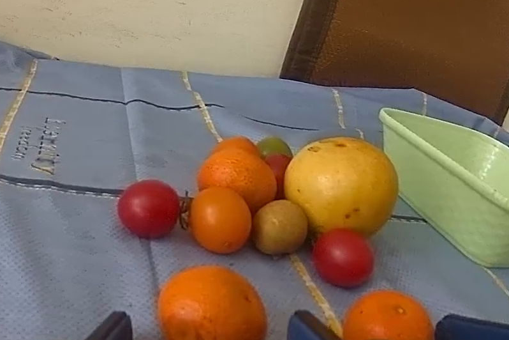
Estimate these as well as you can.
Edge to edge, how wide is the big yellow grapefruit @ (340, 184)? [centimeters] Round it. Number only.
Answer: 6
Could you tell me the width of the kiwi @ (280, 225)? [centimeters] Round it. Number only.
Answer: 3
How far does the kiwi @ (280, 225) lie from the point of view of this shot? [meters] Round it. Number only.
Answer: 0.23
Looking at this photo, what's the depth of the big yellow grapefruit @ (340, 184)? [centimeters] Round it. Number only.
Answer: 23
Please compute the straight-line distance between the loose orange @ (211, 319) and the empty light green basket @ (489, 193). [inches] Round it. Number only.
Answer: 8
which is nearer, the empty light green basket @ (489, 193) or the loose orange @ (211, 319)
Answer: loose orange
